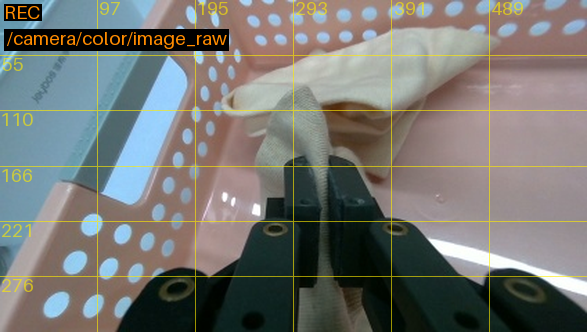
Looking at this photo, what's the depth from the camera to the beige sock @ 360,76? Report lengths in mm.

about 167 mm

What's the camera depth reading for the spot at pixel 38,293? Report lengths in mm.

about 105 mm

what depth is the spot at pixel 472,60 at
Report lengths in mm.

about 163 mm

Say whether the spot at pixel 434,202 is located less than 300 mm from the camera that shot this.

yes

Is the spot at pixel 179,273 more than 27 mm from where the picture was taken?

yes

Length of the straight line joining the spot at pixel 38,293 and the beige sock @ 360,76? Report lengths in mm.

about 170 mm

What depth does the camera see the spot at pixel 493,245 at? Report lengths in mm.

about 142 mm

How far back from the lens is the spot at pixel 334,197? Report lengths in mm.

about 84 mm

